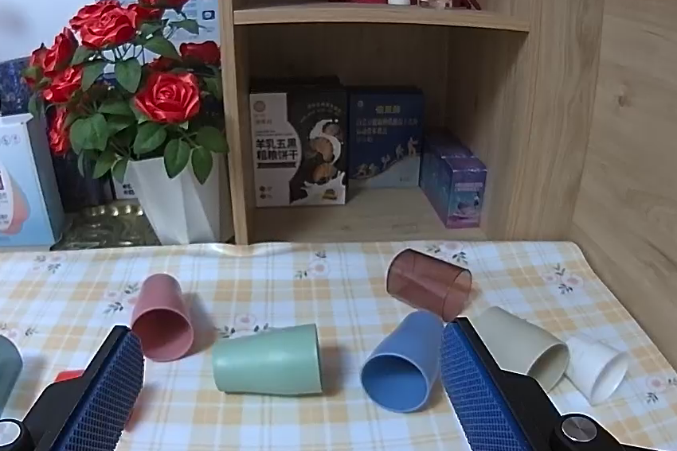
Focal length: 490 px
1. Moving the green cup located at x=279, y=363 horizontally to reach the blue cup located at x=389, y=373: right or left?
right
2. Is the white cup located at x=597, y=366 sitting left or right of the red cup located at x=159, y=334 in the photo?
right
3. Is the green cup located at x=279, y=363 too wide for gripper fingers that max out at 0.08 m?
No.
